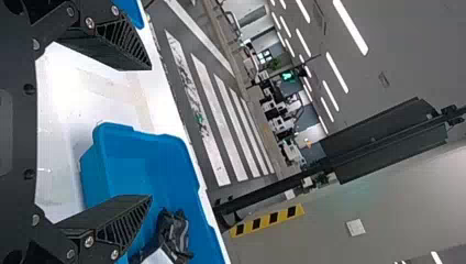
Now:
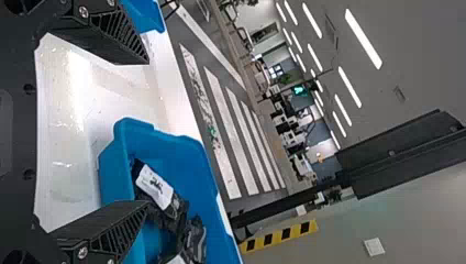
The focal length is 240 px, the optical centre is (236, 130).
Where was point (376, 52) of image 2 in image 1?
[363, 38]
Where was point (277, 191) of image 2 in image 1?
[266, 177]
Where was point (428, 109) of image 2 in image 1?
[407, 97]
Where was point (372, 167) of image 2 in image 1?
[353, 154]
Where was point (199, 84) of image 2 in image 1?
[186, 71]
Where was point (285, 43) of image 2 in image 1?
[274, 27]
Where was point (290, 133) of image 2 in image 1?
[279, 119]
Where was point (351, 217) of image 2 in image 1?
[335, 200]
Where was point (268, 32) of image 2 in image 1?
[257, 16]
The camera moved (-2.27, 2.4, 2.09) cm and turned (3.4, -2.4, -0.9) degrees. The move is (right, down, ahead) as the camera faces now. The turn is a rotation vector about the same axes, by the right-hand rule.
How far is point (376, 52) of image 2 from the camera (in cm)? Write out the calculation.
Match in image 1: (363, 38)
Lens distortion: small
Corrected for the turn = (363, 38) rotated by (-3.4, 2.4, 0.9) degrees = (375, 54)
Disparity in y = 54 - 52 = 2 px, too small to triangulate
Depth ≈ 408.1 cm
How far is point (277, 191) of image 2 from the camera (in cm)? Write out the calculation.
Match in image 1: (266, 177)
Lens distortion: small
Corrected for the turn = (266, 177) rotated by (-3.4, 2.4, 0.9) degrees = (276, 193)
Disparity in y = 193 - 191 = 2 px, too small to triangulate
Depth ≈ 532.9 cm
